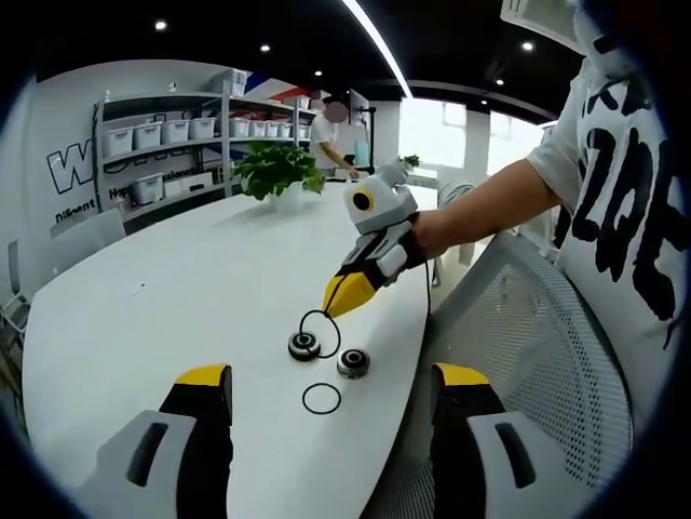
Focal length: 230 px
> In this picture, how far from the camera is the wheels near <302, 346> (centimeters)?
27.9 centimeters
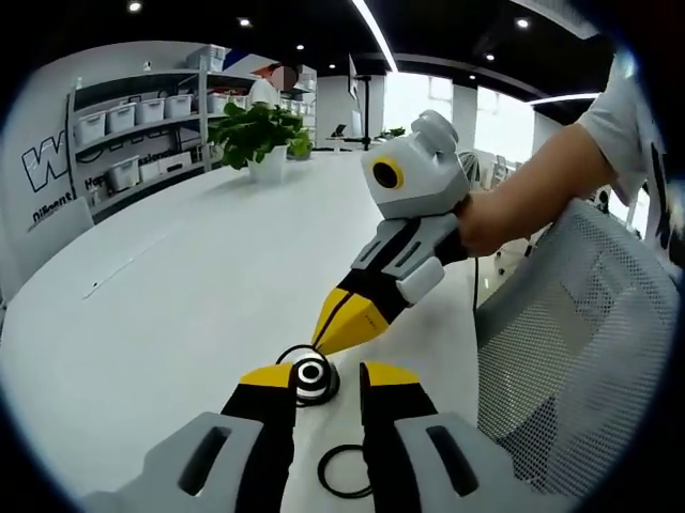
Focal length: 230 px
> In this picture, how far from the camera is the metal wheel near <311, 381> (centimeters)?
15.2 centimeters
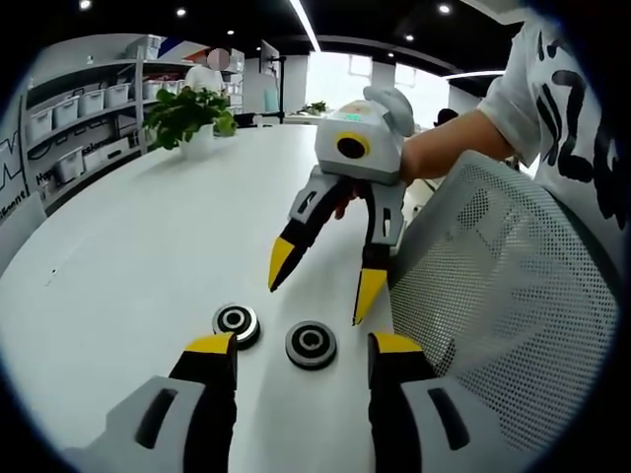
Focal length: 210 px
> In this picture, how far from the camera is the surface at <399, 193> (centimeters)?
17.7 centimeters
